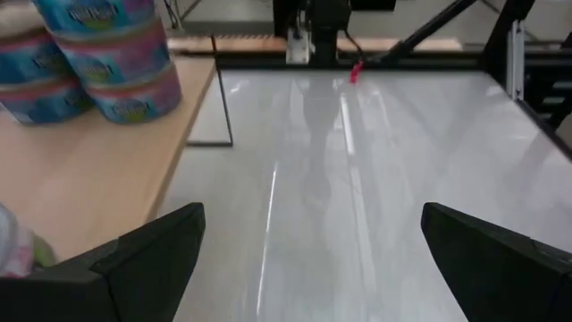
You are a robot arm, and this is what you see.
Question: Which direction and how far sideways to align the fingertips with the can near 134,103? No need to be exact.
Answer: 0.15 m to the left

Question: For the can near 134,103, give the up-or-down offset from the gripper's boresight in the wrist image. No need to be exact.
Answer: 0.02 m up

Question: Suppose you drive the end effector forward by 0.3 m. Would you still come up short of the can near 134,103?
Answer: No

